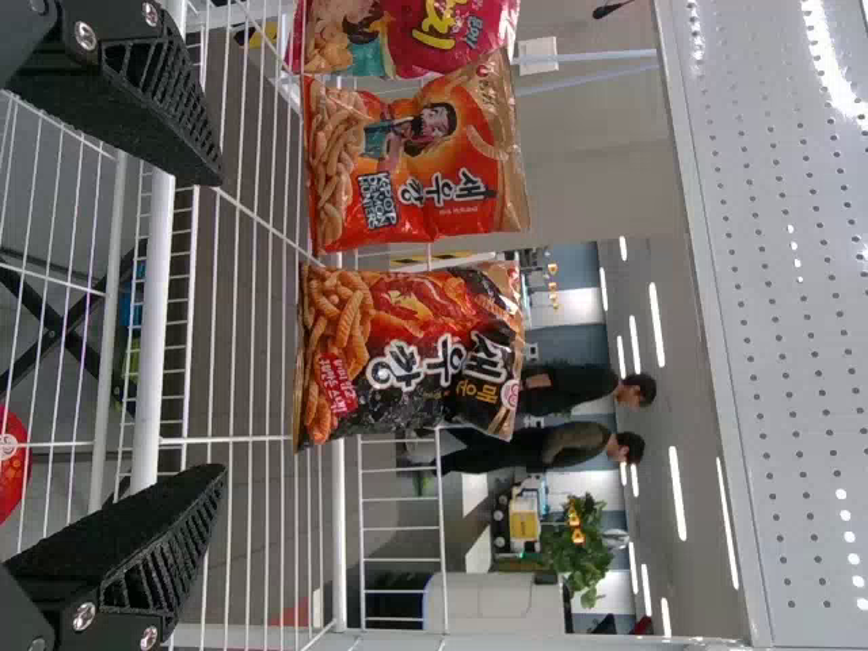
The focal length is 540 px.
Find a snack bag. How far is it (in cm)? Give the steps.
Pixel: (423, 168)
Edge pixels: (307, 166), (517, 139)
Span in pixels = √((517 - 307)² + (166 - 139)²) = 212 px
Real span ≈ 19.3 cm
Distance = focal length · real span / span in pixels = 540 · 19.3 / 212 = 49.2 cm
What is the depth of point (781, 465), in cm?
43.0
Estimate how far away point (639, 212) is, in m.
1.944
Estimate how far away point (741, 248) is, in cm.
46.9
